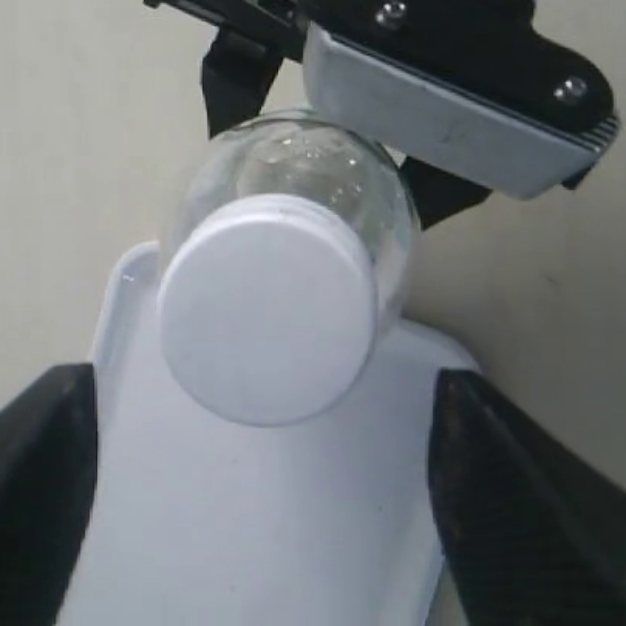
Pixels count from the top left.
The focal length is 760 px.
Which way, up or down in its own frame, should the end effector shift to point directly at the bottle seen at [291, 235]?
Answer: up
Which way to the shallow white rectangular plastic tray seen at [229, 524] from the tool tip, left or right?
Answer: left
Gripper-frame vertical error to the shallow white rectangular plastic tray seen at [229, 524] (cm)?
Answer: down: 19.9 cm
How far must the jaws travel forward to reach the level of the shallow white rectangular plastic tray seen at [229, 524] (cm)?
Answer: 19.9 cm
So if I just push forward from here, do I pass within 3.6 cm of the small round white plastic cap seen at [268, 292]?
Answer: yes
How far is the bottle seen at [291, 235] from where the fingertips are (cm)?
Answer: 3.1 cm
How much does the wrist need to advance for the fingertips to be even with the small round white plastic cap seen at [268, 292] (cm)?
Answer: 1.7 cm
